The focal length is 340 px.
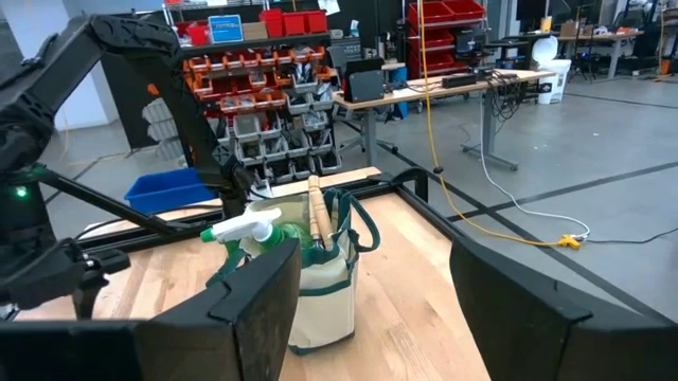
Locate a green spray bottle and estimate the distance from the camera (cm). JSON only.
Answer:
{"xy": [249, 229], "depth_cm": 40.2}

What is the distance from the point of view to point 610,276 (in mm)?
1673

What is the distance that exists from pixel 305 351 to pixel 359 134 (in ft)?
12.236

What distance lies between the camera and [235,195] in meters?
0.715

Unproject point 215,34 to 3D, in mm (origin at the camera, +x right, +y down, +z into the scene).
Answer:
(-747, -950, 2032)

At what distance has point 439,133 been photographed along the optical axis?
4150mm

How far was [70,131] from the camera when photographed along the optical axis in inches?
203.91

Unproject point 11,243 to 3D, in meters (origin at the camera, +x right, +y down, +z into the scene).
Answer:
(-0.342, 0.053, 0.351)

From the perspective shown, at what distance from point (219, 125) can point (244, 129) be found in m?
0.180

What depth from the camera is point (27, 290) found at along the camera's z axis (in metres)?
0.330

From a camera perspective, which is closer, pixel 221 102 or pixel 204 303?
pixel 204 303

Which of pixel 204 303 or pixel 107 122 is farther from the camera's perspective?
pixel 107 122

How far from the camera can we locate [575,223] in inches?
84.06

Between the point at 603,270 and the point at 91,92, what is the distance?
20.593 feet

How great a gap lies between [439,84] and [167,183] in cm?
214.0

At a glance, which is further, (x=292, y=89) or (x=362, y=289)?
(x=292, y=89)

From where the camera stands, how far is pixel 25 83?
381mm

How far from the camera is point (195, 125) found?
0.605m
